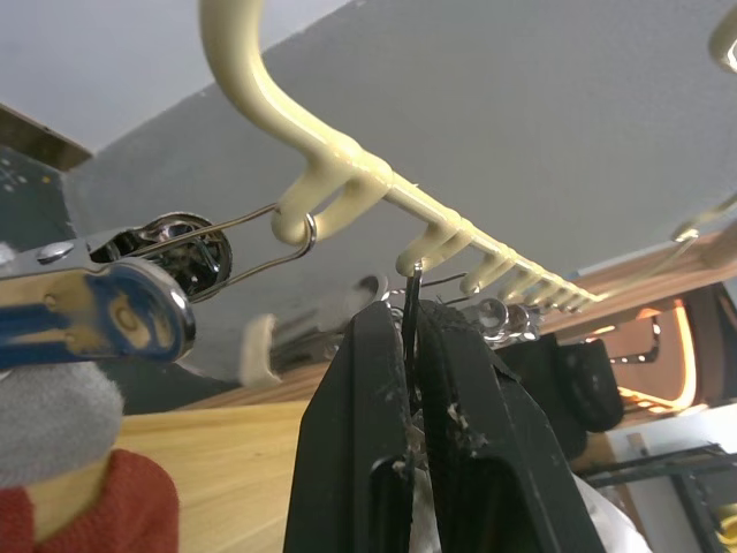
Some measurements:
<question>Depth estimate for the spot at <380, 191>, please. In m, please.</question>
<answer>0.099</answer>
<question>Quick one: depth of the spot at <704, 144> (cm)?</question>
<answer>56.3</answer>
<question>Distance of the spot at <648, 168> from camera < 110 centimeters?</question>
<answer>yes</answer>
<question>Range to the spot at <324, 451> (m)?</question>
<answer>0.062</answer>
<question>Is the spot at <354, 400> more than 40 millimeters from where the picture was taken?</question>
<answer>yes</answer>
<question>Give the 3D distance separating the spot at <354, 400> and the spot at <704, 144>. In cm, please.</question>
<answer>68.0</answer>
